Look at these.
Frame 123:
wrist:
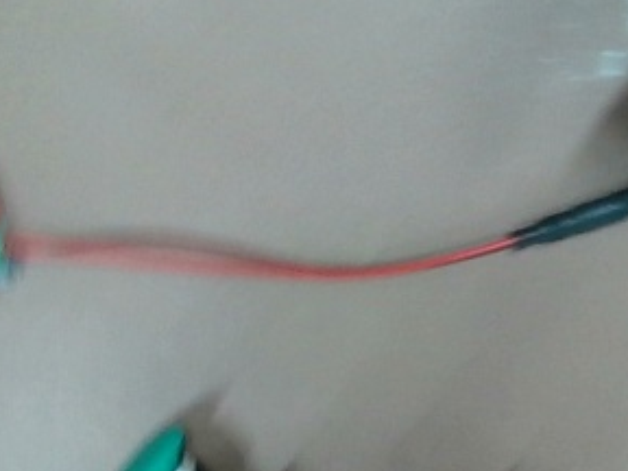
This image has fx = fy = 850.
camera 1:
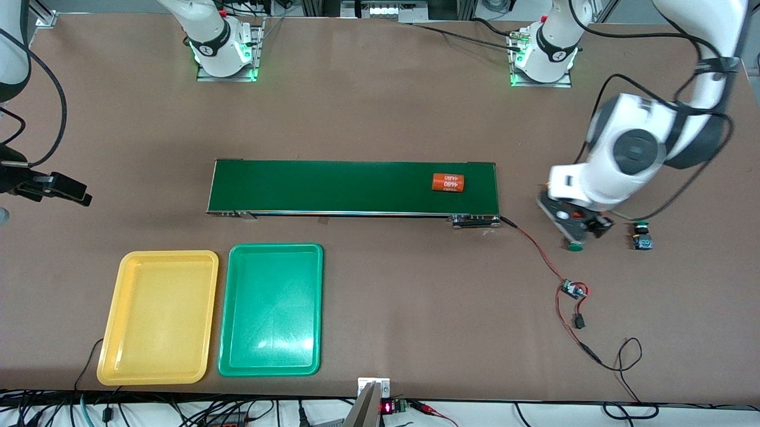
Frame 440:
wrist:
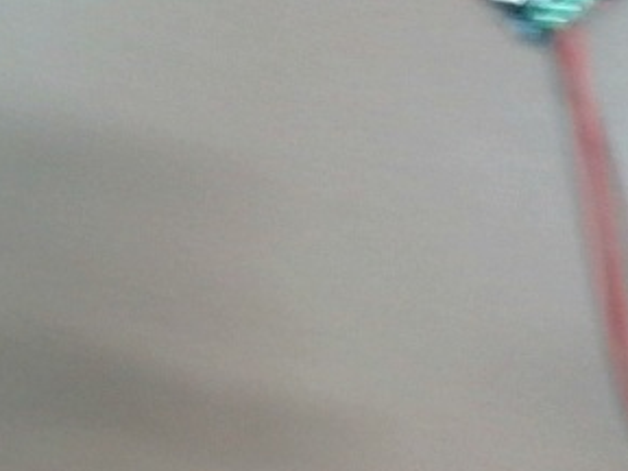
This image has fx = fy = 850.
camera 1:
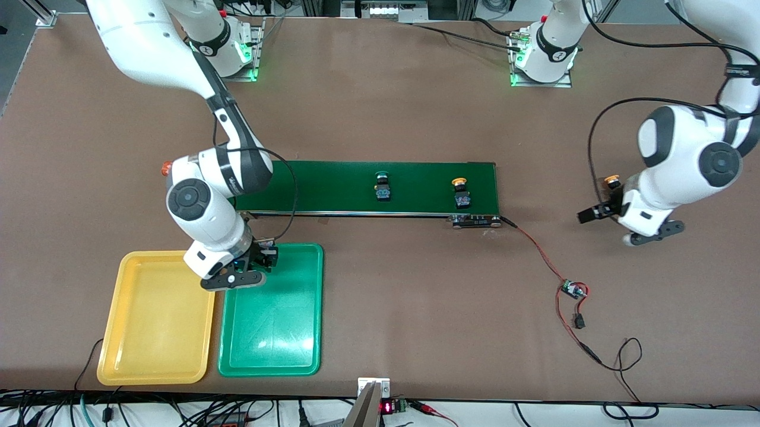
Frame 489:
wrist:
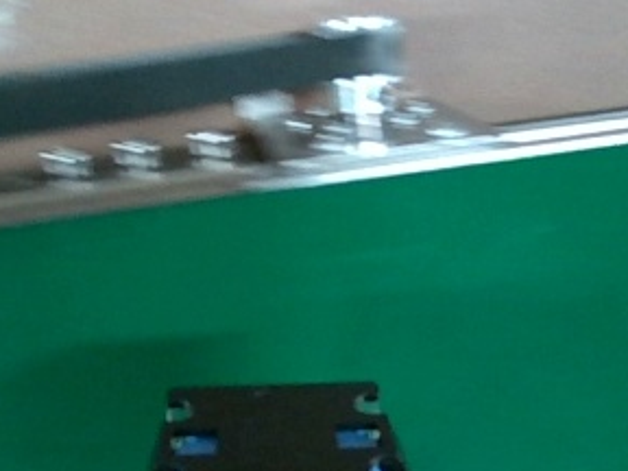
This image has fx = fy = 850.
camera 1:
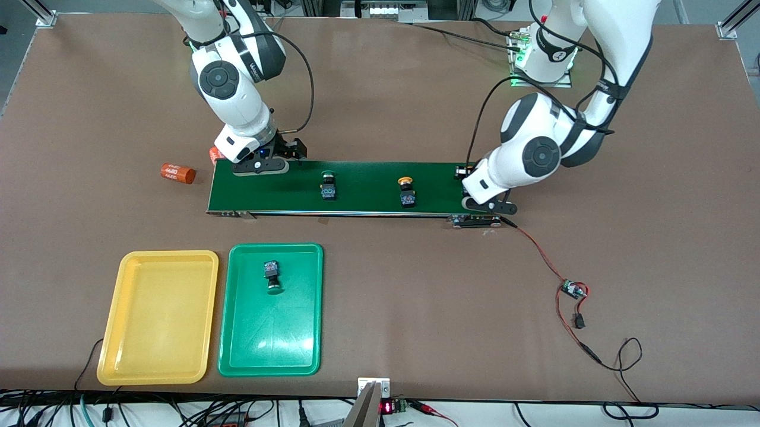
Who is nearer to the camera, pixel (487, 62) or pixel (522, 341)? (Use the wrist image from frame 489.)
pixel (522, 341)
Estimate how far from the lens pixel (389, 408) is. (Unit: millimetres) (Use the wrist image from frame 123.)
approx. 327 millimeters
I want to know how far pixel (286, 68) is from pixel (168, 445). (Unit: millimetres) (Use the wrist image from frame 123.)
approx. 146 millimeters
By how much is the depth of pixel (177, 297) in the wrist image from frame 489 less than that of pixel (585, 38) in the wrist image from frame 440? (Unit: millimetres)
96 millimeters
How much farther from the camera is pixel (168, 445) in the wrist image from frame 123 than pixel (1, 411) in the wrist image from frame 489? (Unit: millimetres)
137 millimeters
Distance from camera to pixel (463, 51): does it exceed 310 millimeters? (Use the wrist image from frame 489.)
no
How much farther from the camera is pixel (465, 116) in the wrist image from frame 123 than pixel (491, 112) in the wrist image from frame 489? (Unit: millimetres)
60 millimeters
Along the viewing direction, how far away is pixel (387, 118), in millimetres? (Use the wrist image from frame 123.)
approx. 308 millimeters
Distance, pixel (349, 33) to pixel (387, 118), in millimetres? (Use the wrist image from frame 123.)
approx. 32 millimeters
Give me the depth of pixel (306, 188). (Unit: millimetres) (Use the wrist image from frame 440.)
approx. 278 millimeters
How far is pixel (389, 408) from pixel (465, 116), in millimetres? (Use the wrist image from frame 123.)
approx. 115 millimeters
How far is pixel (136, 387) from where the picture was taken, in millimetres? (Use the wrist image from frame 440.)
approx. 286 millimeters
